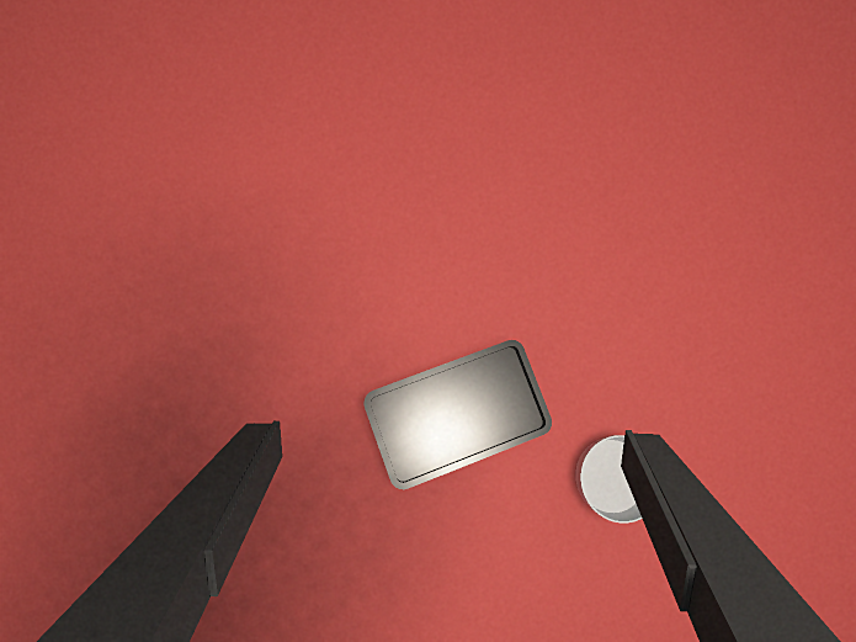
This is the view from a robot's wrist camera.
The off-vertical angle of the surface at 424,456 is 90°.
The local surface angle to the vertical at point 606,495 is 90°.
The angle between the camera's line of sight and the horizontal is 81°.
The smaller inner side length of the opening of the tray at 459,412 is 6 centimeters.
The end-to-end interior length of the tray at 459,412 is 11 centimeters.
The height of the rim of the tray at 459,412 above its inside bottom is 1 centimeter.
